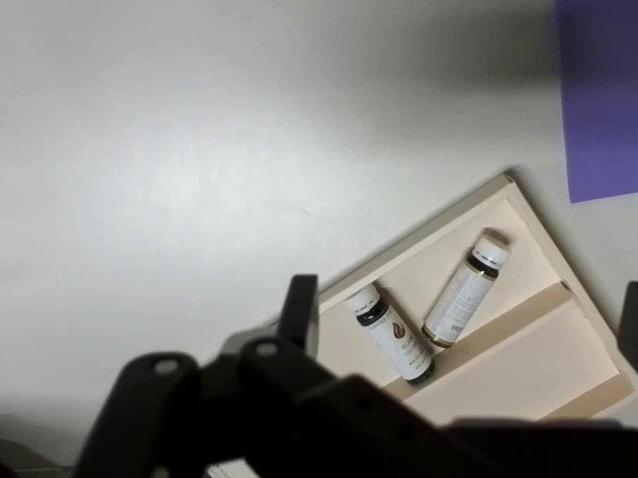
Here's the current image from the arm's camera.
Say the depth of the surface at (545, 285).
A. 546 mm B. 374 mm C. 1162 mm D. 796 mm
B
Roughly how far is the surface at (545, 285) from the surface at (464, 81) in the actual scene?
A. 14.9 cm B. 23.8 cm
A
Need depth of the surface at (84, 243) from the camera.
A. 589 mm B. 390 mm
B
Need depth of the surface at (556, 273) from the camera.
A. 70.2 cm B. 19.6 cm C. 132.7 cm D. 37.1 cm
D
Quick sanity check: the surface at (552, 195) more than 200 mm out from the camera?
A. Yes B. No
A
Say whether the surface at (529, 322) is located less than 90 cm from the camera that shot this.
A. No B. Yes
B
